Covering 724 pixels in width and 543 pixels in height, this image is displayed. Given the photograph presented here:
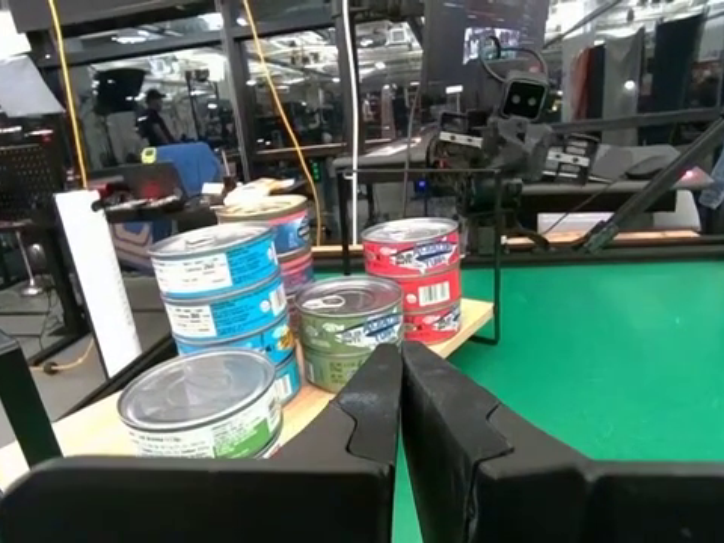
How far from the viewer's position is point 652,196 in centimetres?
66.2

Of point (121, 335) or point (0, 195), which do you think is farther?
point (0, 195)

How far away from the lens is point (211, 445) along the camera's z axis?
237mm

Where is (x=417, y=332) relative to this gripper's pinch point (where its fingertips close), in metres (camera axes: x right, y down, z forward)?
(0.038, 0.032, 0.308)

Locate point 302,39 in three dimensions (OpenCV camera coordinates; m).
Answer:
(-0.427, -1.654, 3.489)

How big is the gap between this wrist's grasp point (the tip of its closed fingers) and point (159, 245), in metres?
0.280

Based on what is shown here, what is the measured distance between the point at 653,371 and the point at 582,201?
1.879 feet

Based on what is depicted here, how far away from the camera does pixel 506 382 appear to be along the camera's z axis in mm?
438

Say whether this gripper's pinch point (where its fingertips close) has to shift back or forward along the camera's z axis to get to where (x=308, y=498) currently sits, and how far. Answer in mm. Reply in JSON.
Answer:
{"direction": "back", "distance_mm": 74}

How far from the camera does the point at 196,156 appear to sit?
2774mm

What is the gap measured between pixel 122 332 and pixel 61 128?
987 millimetres

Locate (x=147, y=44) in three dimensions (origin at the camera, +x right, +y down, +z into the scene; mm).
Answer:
(-1513, -1597, 3414)

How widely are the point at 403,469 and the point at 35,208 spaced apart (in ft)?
8.096

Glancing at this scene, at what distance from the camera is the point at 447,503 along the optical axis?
0.073 m

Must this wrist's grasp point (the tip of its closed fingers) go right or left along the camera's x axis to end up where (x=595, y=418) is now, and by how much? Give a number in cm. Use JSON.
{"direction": "right", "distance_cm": 17.1}

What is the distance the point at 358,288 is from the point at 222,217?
0.141m

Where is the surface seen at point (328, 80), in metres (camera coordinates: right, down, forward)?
(-0.249, -1.396, 3.580)

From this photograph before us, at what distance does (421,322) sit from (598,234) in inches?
16.09

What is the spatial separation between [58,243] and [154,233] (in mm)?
720

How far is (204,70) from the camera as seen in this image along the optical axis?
3.473 meters

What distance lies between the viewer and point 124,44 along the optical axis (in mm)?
3418

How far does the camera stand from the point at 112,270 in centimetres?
194.0

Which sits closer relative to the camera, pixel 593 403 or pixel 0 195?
pixel 593 403

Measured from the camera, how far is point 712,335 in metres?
0.477

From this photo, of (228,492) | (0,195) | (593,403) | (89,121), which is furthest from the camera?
(89,121)

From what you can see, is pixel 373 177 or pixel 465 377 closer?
pixel 465 377

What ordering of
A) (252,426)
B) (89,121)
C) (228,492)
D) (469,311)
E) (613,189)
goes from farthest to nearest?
1. (89,121)
2. (613,189)
3. (469,311)
4. (252,426)
5. (228,492)
